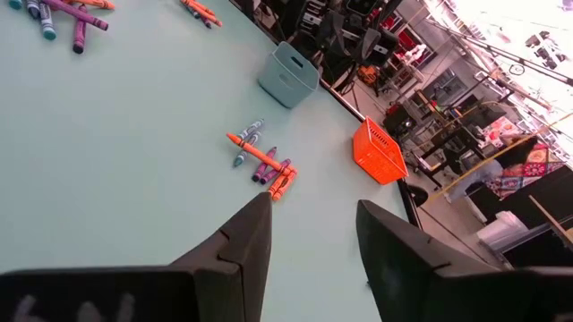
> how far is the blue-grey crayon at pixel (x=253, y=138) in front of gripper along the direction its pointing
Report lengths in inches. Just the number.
10.6
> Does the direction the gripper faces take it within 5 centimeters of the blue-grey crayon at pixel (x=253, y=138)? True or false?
false
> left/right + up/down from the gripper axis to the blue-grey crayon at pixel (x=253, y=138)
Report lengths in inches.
2.2 to the left / 1.9 down
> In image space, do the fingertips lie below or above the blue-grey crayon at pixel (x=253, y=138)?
below
